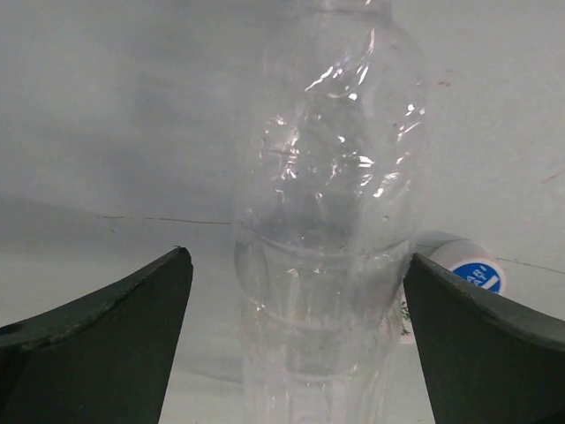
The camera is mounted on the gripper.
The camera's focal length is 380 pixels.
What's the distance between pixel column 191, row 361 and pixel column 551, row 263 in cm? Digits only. 18.1
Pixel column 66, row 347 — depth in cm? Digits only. 7.4
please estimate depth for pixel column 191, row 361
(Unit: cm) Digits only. 20.1
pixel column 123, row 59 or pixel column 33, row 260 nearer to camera pixel column 123, row 59
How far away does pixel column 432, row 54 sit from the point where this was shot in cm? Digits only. 13.3
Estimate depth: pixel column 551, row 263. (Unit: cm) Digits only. 16.3
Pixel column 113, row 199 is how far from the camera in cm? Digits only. 16.6
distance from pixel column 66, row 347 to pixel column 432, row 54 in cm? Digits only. 13.9
